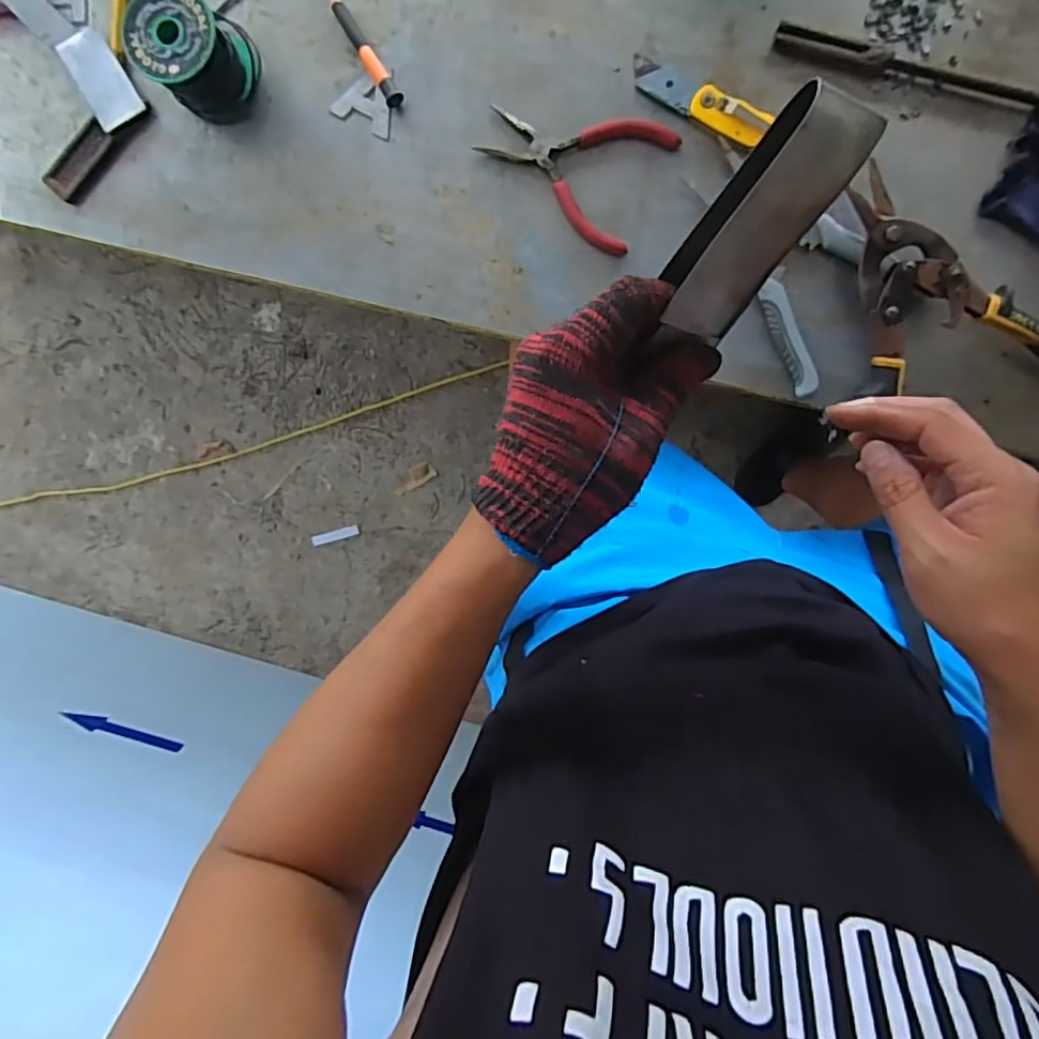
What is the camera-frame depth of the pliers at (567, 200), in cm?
50.5
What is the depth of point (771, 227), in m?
0.254
